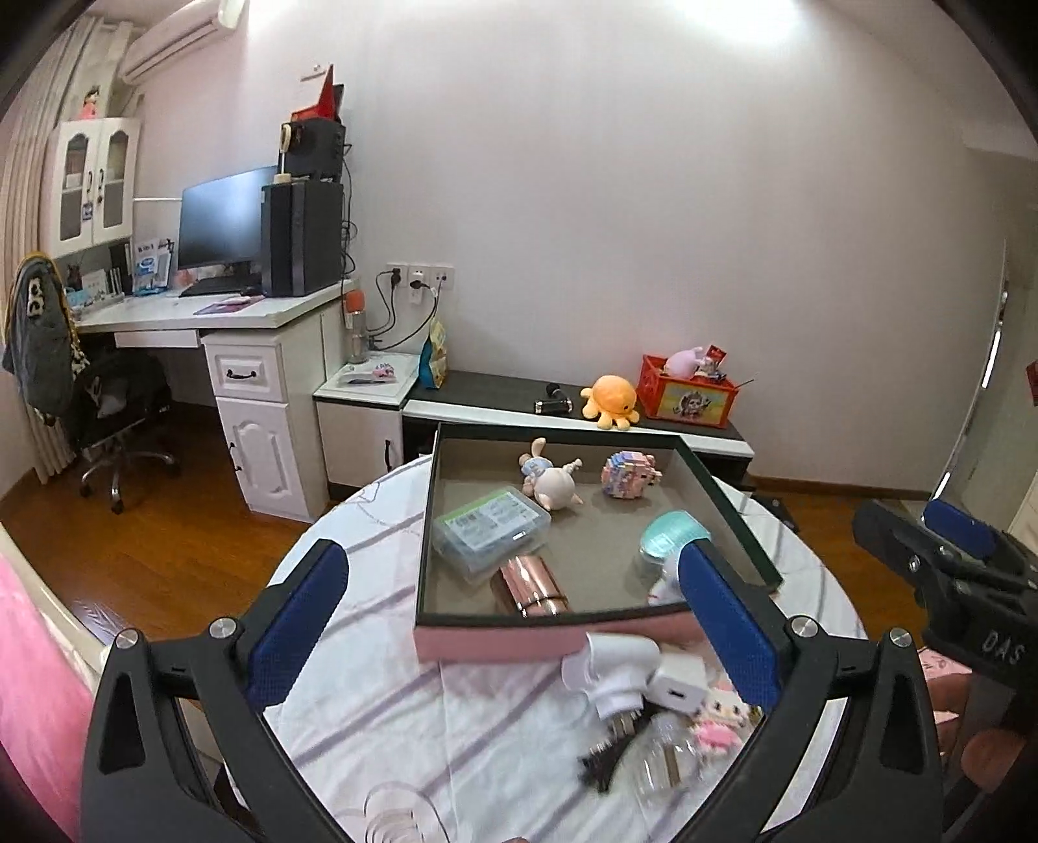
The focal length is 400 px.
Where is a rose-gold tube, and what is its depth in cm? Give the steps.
Location: (524, 583)
Opposite edges: (505, 606), (553, 576)
Span in pixels = sqrt((553 - 505)^2 + (606 - 576)^2) = 57 px
Physical span ≈ 3.9 cm
Distance from the camera = focal length * physical span / span in pixels = 400 * 3.9 / 57 = 27.4 cm
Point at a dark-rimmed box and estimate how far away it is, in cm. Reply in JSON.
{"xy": [589, 551], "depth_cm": 34.7}
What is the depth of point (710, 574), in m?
0.09
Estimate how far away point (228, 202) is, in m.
1.04
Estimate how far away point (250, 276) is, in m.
1.21
